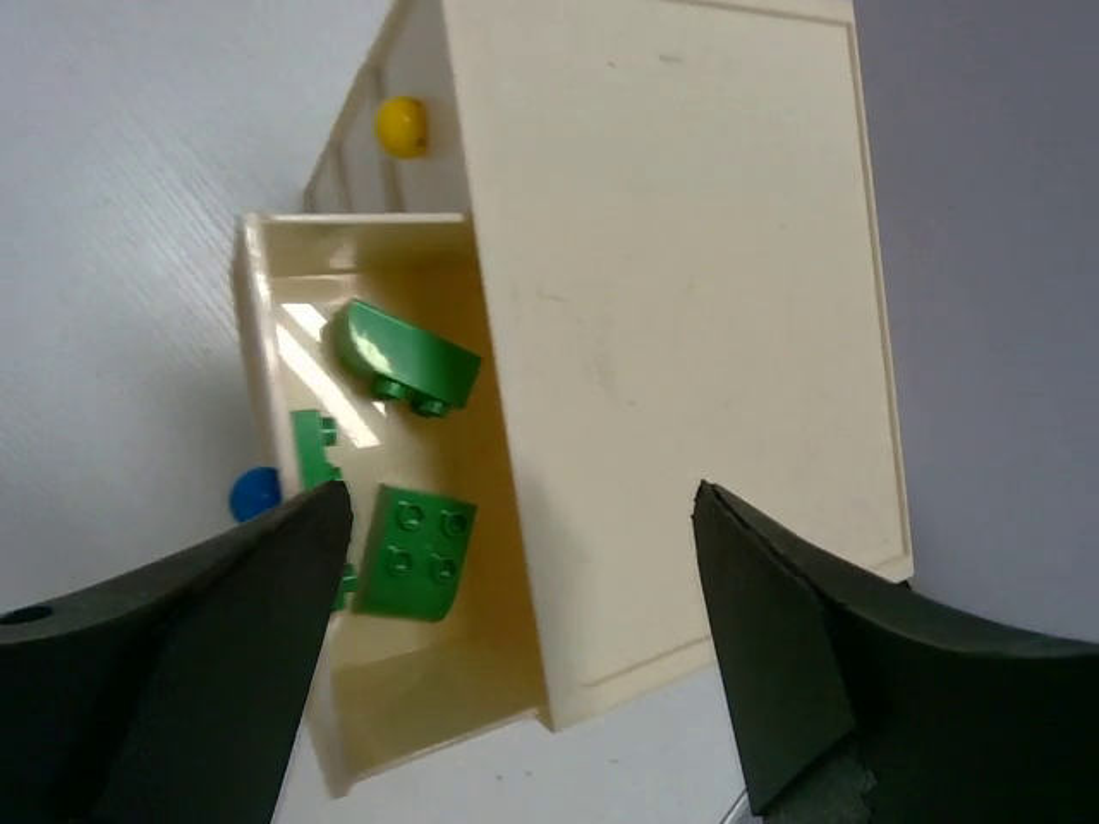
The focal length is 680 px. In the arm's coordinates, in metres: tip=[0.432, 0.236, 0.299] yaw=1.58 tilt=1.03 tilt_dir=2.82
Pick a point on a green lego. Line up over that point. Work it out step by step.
Green lego: at (418, 539)
Going straight down, the gripper lands at: (407, 483)
Error right in the image ≈ 0.005 m
Error up in the image ≈ -0.019 m
Image right, in the arm's axes = (cos(yaw), sin(yaw)) = (cos(1.58), sin(1.58)) = (-0.009, 1.000)
Image up, in the arm's axes = (-sin(yaw), cos(yaw)) = (-1.000, -0.009)
Move = error right × image right + error up × image up = 0.005 × (-0.009, 1.000) + (-0.019) × (-1.000, -0.009) = (0.019, 0.005) m
Target = tip + move = (0.432, 0.236) + (0.019, 0.005) = (0.451, 0.241) m
Distance to move = √(0.019² + 0.005²) = 0.01965 m
Lined up already (within 0.02 m)? 0.01965 < 0.02, so yes
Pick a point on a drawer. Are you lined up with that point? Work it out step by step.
Drawer: at (655, 163)
Going straight down, the gripper lands at: (407, 483)
Error right in the image ≈ 0.063 m
Error up in the image ≈ 0.103 m
Image right, in the arm's axes = (cos(yaw), sin(yaw)) = (cos(1.58), sin(1.58)) = (-0.009, 1.000)
Image up, in the arm's axes = (-sin(yaw), cos(yaw)) = (-1.000, -0.009)
Move = error right × image right + error up × image up = 0.063 × (-0.009, 1.000) + 0.103 × (-1.000, -0.009) = (-0.104, 0.062) m
Target = tip + move = (0.432, 0.236) + (-0.104, 0.062) = (0.328, 0.298) m
Distance to move = √((-0.104)² + 0.062²) = 0.121 m
Lined up (within 0.02 m)? 0.121 ≥ 0.02, so no
